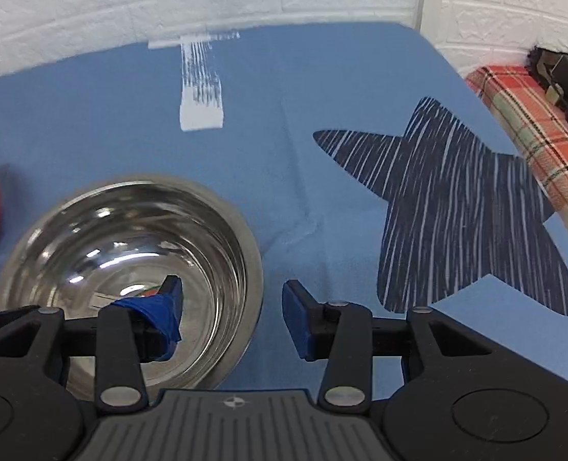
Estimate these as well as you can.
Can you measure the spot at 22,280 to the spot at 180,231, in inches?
approx. 3.9 in

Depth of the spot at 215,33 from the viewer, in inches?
approx. 17.2 in

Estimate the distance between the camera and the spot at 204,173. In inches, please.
approx. 11.2 in

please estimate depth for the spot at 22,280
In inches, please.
approx. 7.1 in

